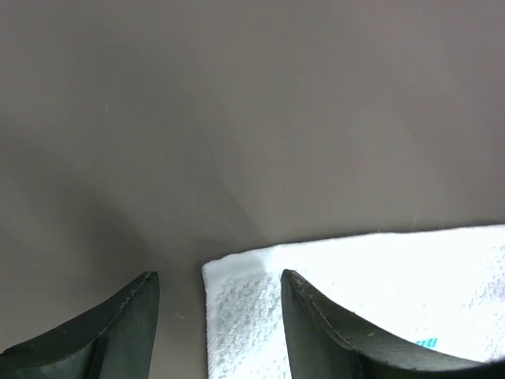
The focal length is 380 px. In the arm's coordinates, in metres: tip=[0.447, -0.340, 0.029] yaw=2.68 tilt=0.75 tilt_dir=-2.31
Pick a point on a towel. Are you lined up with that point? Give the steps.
Towel: at (440, 289)
Where the gripper would land if it went straight down: (215, 276)
Gap right in the image ≈ 0.115 m
Gap up in the image ≈ -0.016 m
Image right, in the arm's axes = (cos(yaw), sin(yaw)) = (cos(2.68), sin(2.68)) = (-0.895, 0.445)
Image up, in the arm's axes = (-sin(yaw), cos(yaw)) = (-0.445, -0.895)
Move = gap right · image right + gap up · image up = 0.115 · (-0.895, 0.445) + (-0.016) · (-0.445, -0.895) = (-0.096, 0.065) m
Target = tip + move = (0.447, -0.340) + (-0.096, 0.065) = (0.351, -0.275) m
Length of the move = √((-0.096)² + 0.065²) = 0.116 m
Lined up (within 0.02 m)? 0.116 ≥ 0.02, so no
